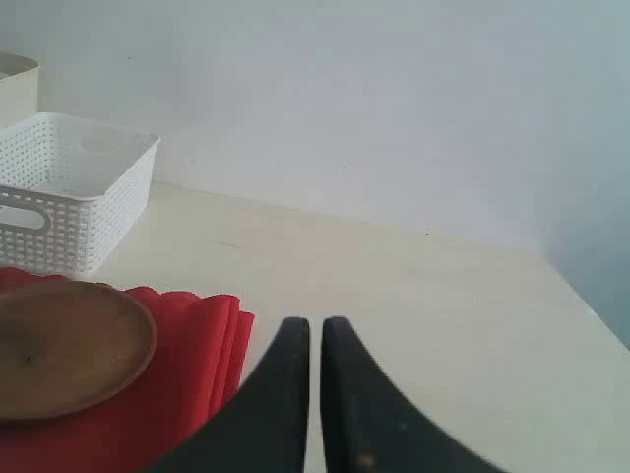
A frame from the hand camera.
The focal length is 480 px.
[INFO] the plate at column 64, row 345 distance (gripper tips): 12.4 in
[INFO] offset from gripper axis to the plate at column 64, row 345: 7.2 in to the left; 5.7 in down
